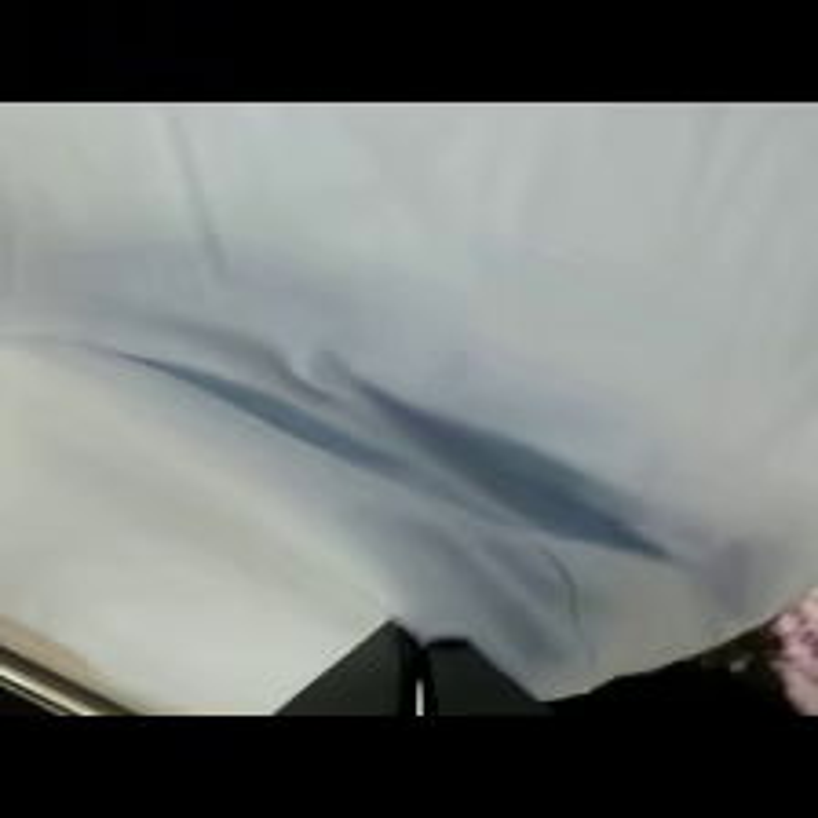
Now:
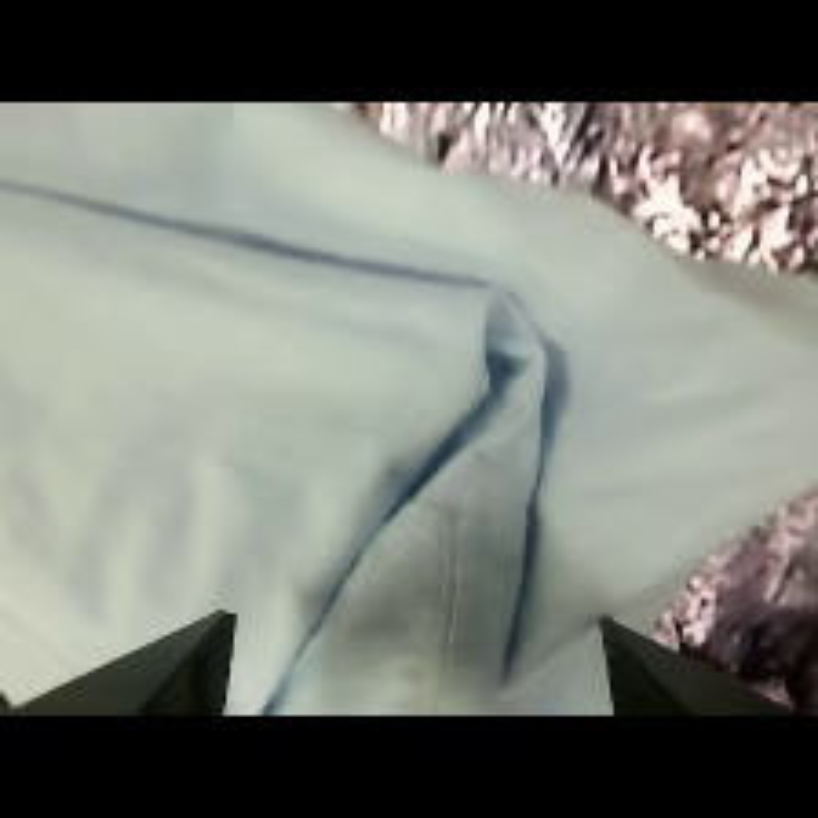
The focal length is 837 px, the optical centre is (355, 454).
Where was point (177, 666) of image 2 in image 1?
on the gripper
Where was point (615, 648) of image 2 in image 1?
on the gripper
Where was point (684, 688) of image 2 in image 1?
on the gripper
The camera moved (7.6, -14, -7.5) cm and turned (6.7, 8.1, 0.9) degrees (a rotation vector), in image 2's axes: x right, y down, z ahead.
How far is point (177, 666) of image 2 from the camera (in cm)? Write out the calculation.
Match in image 1: it moves with the camera, so can't triangulate
Depth by eye ≈ 15.4 cm
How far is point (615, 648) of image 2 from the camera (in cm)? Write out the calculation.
Match in image 1: it moves with the camera, so can't triangulate
Depth by eye ≈ 17.2 cm
